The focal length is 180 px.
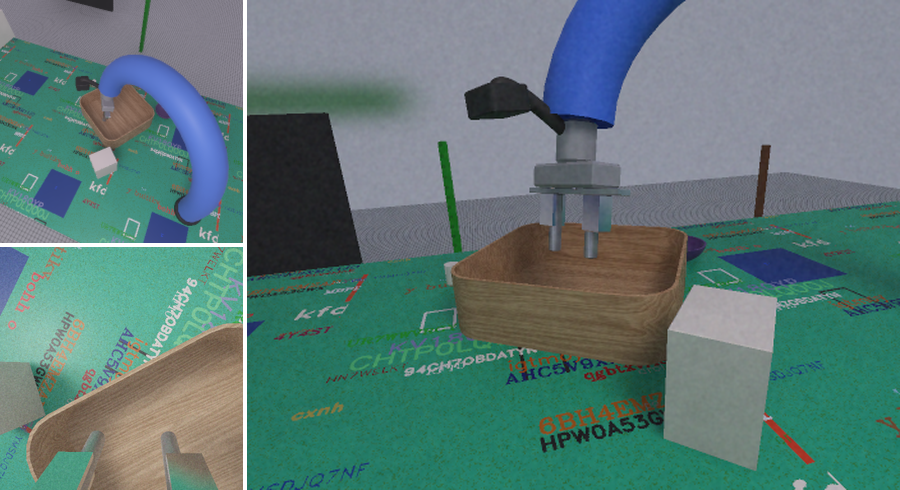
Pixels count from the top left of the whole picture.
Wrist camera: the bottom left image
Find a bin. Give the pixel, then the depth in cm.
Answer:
(210, 416), 20.5 cm

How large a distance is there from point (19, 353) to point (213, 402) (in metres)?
0.270

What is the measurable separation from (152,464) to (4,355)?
9.92 inches

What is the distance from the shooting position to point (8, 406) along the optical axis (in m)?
0.208

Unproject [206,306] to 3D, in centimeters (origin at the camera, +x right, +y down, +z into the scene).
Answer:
(10.6, -7.8, 20.7)

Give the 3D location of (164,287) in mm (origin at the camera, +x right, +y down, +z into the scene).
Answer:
(56, -104, 218)

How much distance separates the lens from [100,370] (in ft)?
0.784

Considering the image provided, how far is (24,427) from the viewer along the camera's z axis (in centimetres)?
26.5

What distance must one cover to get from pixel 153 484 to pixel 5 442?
21.3cm

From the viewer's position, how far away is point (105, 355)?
0.237 meters

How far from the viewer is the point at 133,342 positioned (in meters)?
0.228

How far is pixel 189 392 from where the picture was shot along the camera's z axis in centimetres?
21.0

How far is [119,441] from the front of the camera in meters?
0.231

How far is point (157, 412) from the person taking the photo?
0.220 metres

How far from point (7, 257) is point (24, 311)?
81 mm
